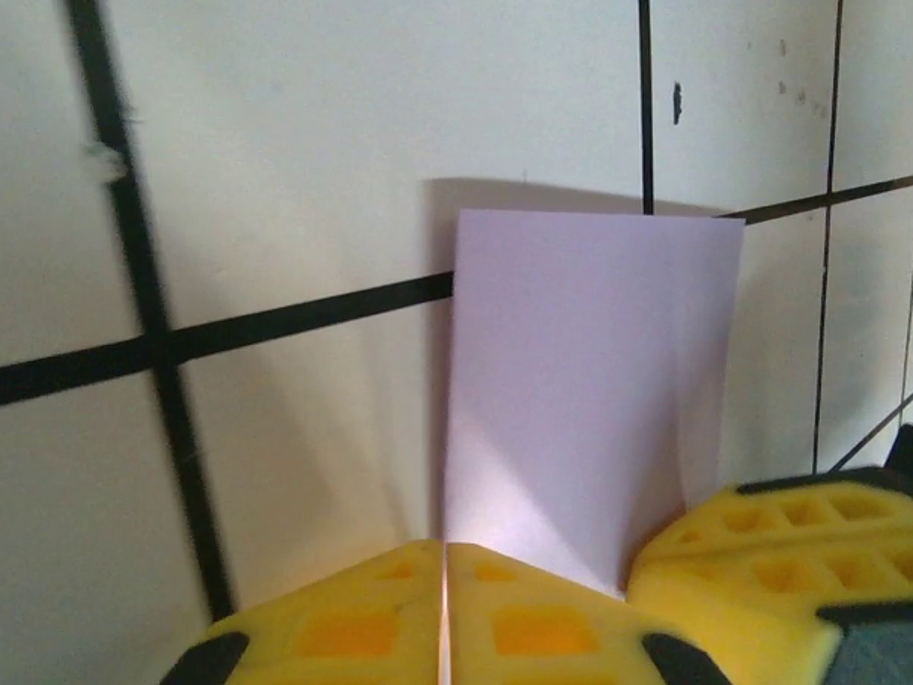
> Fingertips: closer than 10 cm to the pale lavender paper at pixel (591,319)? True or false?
True.
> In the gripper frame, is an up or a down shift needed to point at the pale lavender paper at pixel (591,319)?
Up.
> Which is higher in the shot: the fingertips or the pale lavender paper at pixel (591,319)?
The pale lavender paper at pixel (591,319).
